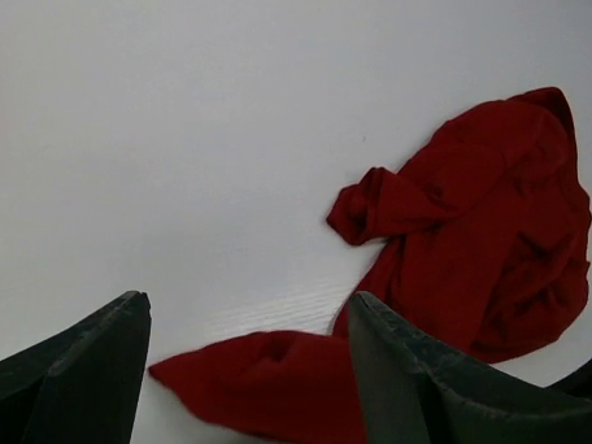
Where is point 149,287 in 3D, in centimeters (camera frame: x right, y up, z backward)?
(-11.1, -5.0, -37.8)

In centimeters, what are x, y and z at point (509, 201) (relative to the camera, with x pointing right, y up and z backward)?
(21.4, 2.0, -52.0)

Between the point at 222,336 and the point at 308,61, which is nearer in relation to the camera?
the point at 222,336

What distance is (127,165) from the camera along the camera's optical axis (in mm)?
408

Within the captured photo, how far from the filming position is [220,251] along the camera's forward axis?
1.340 ft

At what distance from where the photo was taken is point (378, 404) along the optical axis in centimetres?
11.2

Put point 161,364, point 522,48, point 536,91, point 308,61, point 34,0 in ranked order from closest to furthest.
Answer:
point 161,364, point 34,0, point 308,61, point 536,91, point 522,48

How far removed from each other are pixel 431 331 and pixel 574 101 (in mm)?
394

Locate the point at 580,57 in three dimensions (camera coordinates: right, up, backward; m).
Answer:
(0.363, 0.209, -0.671)

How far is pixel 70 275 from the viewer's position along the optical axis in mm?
362

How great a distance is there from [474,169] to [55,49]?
394mm

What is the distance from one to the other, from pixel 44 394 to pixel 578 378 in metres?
0.258

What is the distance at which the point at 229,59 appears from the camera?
48.2 centimetres

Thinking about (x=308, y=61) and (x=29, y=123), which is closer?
(x=29, y=123)

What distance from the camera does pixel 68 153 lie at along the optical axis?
39.5 cm

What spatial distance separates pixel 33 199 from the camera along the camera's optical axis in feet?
1.222

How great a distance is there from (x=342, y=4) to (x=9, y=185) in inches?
15.17

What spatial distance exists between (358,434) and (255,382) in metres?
0.085

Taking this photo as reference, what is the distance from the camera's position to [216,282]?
0.398m

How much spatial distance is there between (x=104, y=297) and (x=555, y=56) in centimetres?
60.5

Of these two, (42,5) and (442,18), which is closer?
(42,5)

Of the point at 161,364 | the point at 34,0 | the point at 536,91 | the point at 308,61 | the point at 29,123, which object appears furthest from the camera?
the point at 536,91

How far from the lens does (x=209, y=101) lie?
45.7 centimetres
